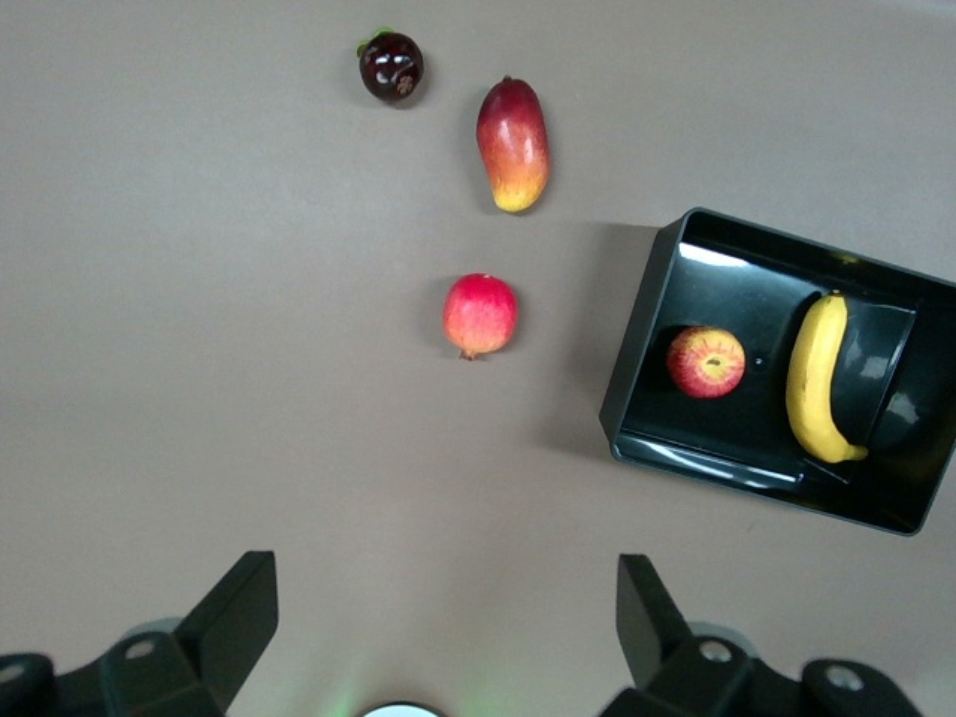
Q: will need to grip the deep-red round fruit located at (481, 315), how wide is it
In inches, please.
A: 2.9
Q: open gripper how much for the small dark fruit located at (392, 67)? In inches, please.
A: 2.4
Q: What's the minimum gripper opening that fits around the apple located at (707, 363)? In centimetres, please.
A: 7.5
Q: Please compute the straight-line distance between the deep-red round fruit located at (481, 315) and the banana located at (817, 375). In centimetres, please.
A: 36.1
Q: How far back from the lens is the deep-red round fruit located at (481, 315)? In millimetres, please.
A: 554
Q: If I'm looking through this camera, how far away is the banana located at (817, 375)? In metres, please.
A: 0.604
